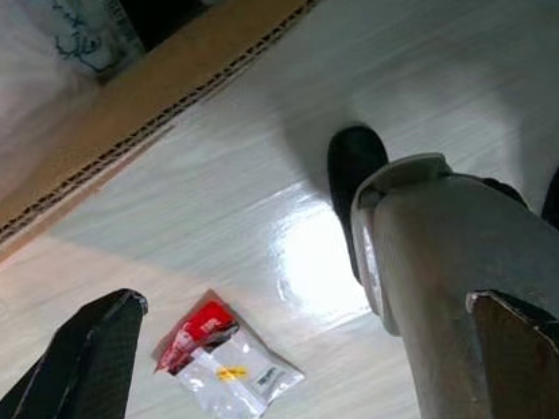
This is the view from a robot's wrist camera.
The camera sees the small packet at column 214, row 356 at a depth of 662 mm.
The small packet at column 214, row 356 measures 151 mm across.
